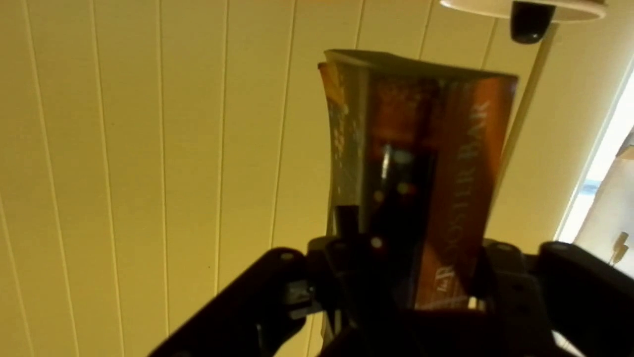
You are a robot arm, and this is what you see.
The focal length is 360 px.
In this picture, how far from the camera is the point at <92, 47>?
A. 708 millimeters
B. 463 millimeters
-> B
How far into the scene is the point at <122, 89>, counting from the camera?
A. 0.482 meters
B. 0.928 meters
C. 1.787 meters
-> A
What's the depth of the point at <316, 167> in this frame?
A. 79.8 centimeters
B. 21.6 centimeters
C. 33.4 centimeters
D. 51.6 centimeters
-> D
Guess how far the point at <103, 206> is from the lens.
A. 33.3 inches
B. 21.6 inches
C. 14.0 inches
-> B
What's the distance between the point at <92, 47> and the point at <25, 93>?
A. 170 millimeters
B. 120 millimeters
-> B
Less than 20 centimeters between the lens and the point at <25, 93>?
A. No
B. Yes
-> A
